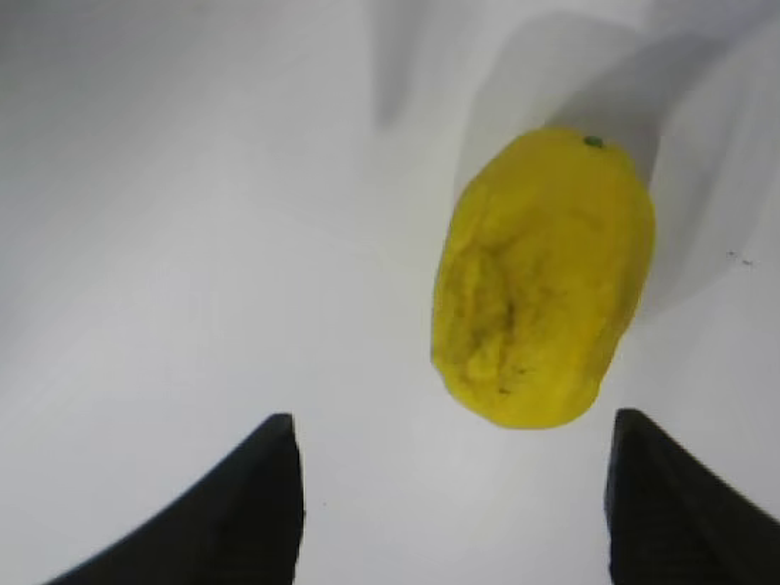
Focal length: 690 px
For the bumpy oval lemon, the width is 4.6 centimetres.
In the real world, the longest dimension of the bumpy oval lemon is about 6.7 centimetres.
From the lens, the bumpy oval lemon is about 14.4 centimetres away.
